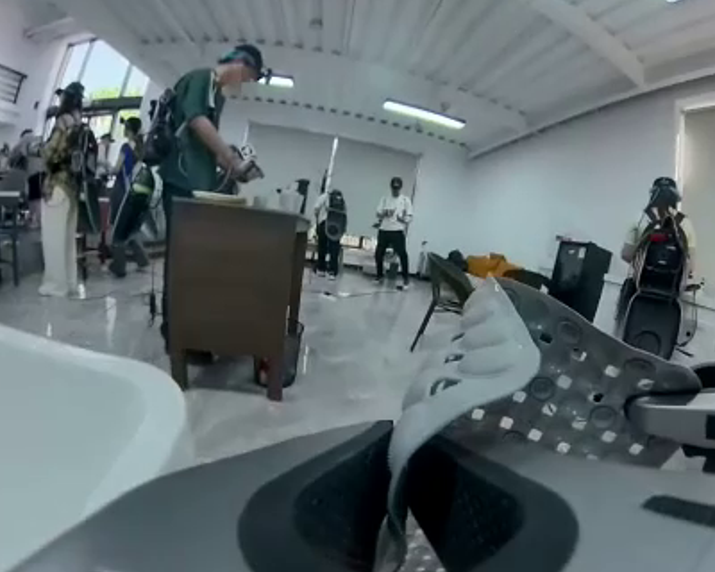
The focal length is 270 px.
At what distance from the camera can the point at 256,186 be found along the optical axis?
4125 mm

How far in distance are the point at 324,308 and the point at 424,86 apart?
9.525 feet

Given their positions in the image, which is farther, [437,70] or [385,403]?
[437,70]

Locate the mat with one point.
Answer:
(555,370)

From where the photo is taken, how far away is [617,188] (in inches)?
70.03

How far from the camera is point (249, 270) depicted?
2.932 feet

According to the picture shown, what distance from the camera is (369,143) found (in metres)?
4.101

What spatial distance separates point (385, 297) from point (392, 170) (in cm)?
237.5

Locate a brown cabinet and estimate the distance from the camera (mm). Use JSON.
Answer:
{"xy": [229, 292], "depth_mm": 899}

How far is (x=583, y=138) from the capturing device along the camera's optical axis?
2136 mm

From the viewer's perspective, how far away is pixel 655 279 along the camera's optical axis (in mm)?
956

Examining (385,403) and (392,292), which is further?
(392,292)

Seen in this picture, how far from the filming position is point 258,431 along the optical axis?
2.622 ft

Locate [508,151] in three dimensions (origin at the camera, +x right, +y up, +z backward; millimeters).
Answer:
(2161, 2033, -3372)

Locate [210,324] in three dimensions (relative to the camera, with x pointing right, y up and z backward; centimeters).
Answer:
(-51.8, -13.0, -90.9)

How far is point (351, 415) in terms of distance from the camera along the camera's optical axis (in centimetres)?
94.2

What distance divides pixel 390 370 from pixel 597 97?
337.9 centimetres

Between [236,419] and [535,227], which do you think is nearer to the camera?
[236,419]

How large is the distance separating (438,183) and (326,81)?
2.279m
